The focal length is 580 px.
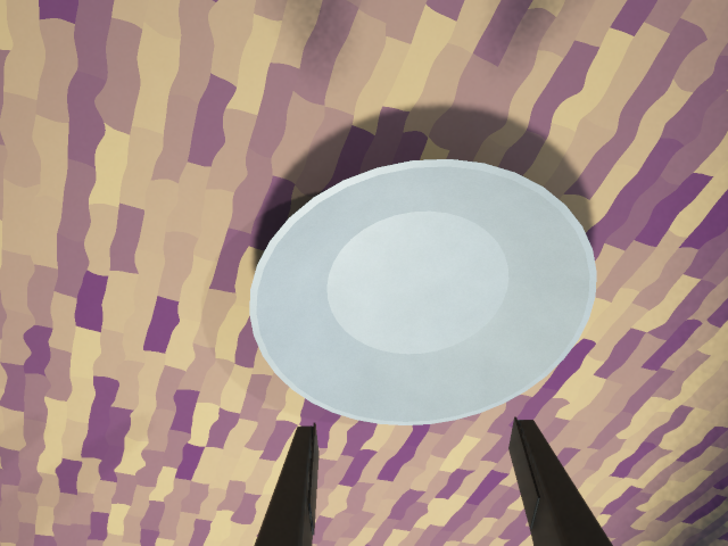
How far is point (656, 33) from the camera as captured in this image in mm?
210

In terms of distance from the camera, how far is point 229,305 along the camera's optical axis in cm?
27.7

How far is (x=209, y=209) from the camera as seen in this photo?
245 mm

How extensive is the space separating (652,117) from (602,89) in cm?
2.6

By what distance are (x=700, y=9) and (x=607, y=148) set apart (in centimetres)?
5.6

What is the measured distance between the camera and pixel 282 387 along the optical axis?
1.030 ft

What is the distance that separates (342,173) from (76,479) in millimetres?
266

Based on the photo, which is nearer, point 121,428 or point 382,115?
point 382,115

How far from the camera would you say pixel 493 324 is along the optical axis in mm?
286

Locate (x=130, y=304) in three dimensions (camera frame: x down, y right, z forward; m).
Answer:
(0.015, -0.111, 0.274)

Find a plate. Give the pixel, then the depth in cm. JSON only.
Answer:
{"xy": [422, 291], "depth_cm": 27.3}

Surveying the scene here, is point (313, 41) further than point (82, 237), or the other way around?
point (82, 237)

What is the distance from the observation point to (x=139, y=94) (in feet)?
0.703

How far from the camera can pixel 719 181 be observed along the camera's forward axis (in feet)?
0.815

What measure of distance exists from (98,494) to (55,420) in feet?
0.241

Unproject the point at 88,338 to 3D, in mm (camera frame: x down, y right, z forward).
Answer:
(32, -137, 286)

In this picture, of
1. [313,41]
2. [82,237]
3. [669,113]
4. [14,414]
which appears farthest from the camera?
[14,414]

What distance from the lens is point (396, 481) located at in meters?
0.373
